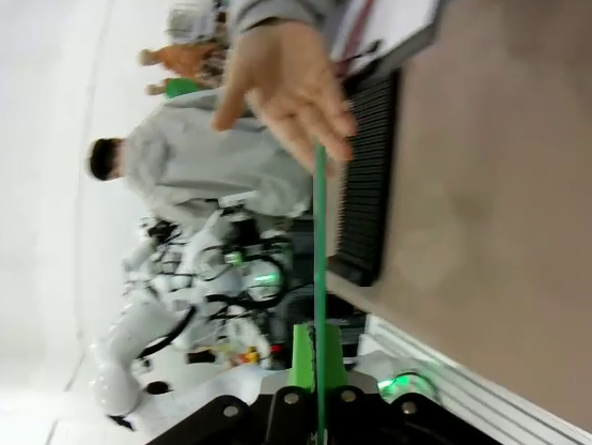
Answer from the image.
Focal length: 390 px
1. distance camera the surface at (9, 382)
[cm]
331
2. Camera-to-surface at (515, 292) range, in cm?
44
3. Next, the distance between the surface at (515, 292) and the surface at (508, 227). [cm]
9
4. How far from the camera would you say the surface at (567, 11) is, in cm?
35
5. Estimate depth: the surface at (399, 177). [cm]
72
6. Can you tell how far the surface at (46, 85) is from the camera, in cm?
379
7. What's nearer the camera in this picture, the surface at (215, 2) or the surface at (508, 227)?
surface at (508, 227)
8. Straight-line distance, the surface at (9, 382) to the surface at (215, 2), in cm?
533
